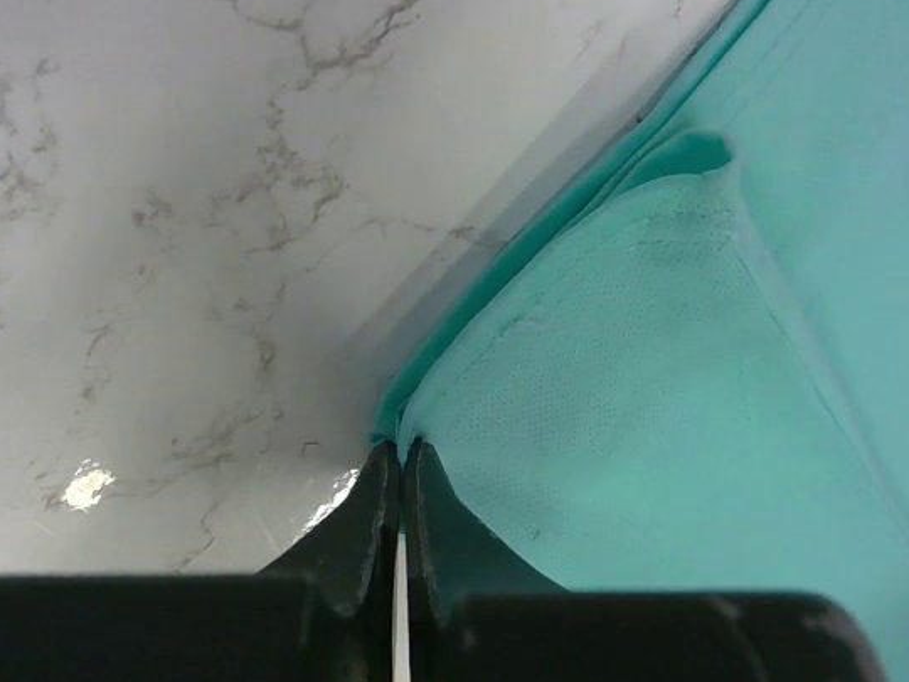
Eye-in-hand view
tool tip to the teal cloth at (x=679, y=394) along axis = 1.1 inches
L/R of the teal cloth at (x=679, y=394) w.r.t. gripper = right
